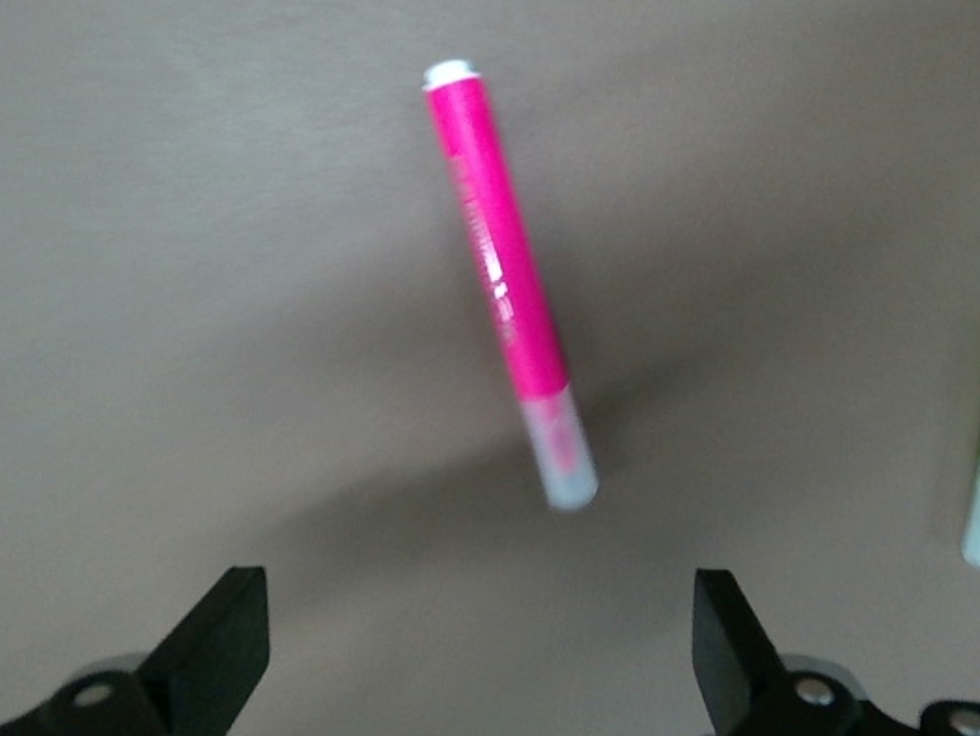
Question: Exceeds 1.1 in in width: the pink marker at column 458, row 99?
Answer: no

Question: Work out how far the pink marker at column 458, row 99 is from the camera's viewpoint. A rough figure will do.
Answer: 19 cm

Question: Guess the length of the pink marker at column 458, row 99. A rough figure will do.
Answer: 13 cm

